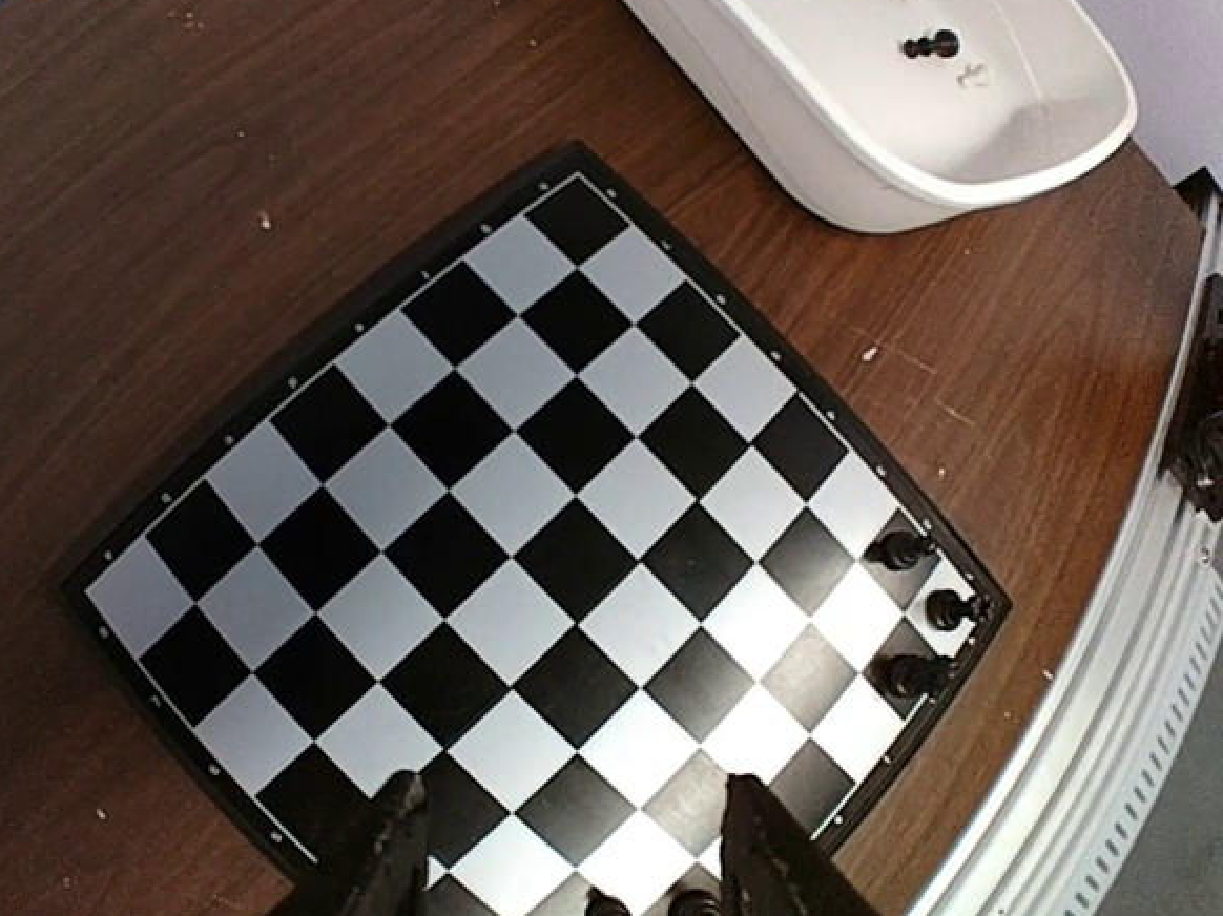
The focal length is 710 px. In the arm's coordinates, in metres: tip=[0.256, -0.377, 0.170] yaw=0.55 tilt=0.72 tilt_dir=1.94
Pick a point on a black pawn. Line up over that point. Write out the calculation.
Black pawn: at (917, 675)
Going straight down, the gripper lands at: (509, 712)
Error right in the image ≈ 0.152 m
Error up in the image ≈ 0.007 m
Image right, in the arm's axes = (cos(yaw), sin(yaw)) = (cos(0.55), sin(0.55)) = (0.853, 0.523)
Image up, in the arm's axes = (-sin(yaw), cos(yaw)) = (-0.523, 0.853)
Move = error right × image right + error up × image up = 0.152 × (0.853, 0.523) + 0.007 × (-0.523, 0.853) = (0.126, 0.085) m
Target = tip + move = (0.256, -0.377) + (0.126, 0.085) = (0.382, -0.292) m
Distance to move = √(0.126² + 0.085²) = 0.152 m
Already lined up (within 0.02 m)? 0.152 ≥ 0.02, so no
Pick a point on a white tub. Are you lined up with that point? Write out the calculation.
White tub: at (894, 133)
Going straight down, the gripper lands at: (509, 712)
Error right in the image ≈ 0.198 m
Error up in the image ≈ 0.283 m
Image right, in the arm's axes = (cos(yaw), sin(yaw)) = (cos(0.55), sin(0.55)) = (0.853, 0.523)
Image up, in the arm's axes = (-sin(yaw), cos(yaw)) = (-0.523, 0.853)
Move = error right × image right + error up × image up = 0.198 × (0.853, 0.523) + 0.283 × (-0.523, 0.853) = (0.021, 0.345) m
Target = tip + move = (0.256, -0.377) + (0.021, 0.345) = (0.277, -0.032) m
Distance to move = √(0.021² + 0.345²) = 0.346 m
Lined up (within 0.02 m)? 0.346 ≥ 0.02, so no
